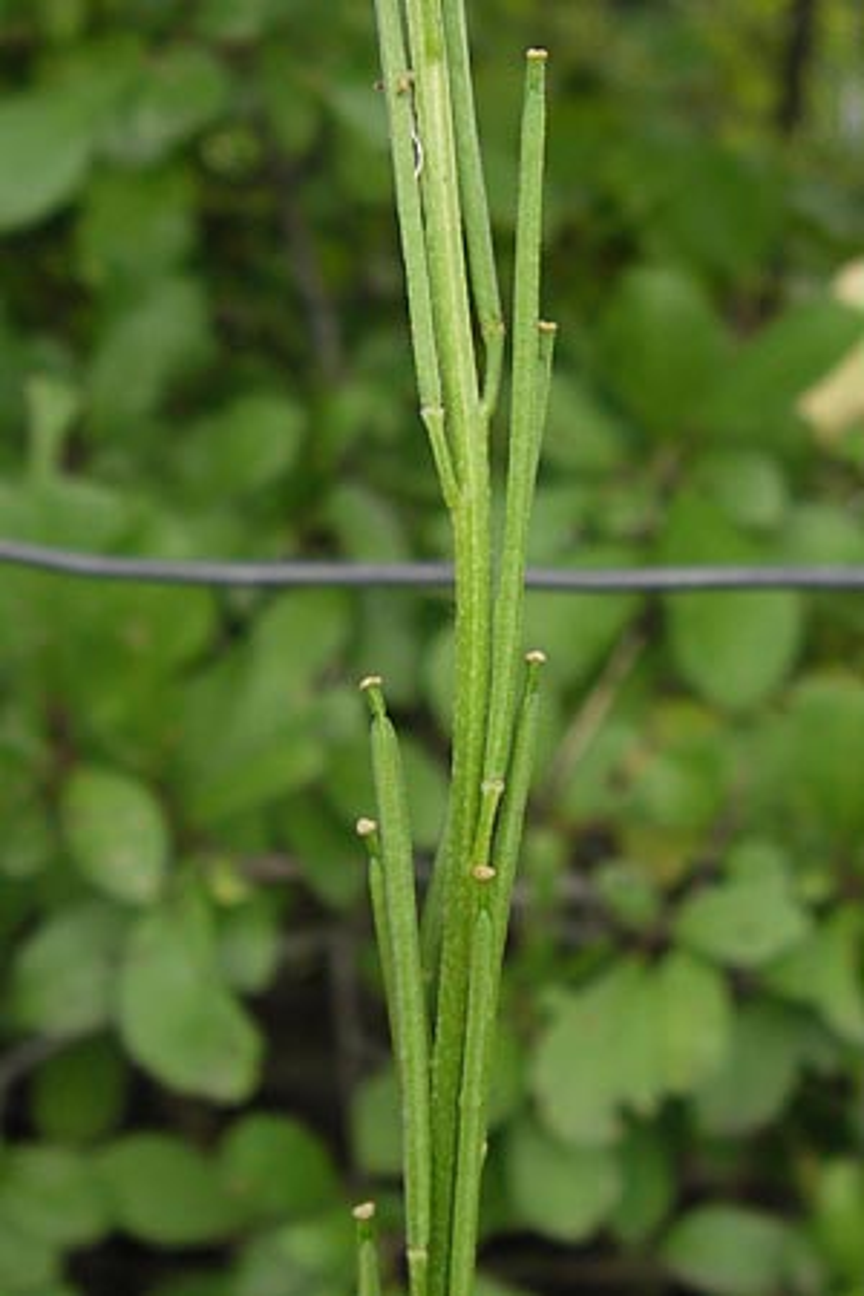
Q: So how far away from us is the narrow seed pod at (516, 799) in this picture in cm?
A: 21.6
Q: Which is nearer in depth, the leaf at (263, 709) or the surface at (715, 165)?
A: leaf at (263, 709)
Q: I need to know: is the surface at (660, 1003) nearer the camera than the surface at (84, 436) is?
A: yes
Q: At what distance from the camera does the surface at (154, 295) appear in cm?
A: 41.0
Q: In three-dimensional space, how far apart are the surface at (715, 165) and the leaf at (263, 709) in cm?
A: 14.7
